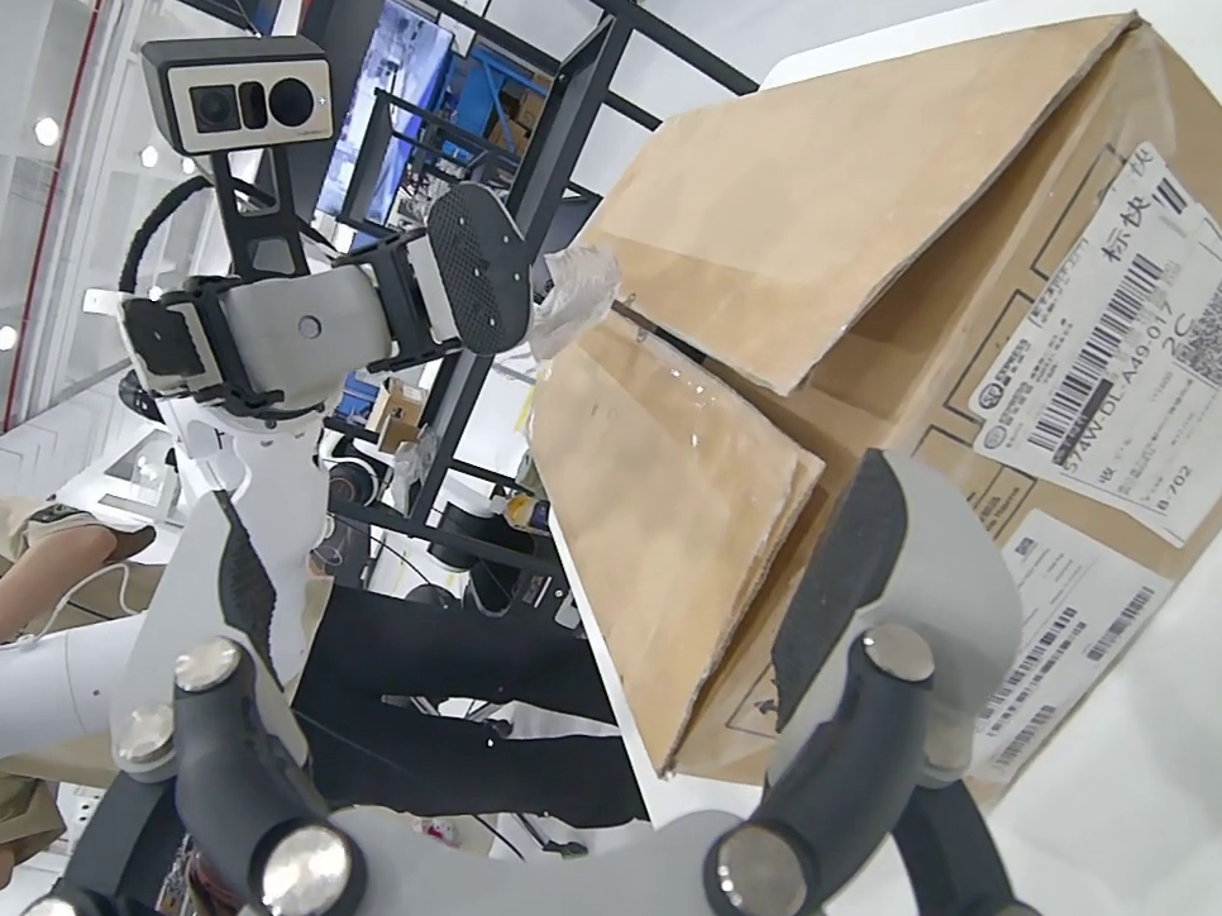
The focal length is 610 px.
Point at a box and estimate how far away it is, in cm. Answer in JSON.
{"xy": [1017, 261], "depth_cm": 14.8}
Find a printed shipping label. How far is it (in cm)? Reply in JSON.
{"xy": [1153, 362], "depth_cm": 17.0}
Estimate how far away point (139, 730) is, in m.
0.073
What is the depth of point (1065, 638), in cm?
21.2
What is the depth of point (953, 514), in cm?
8.4
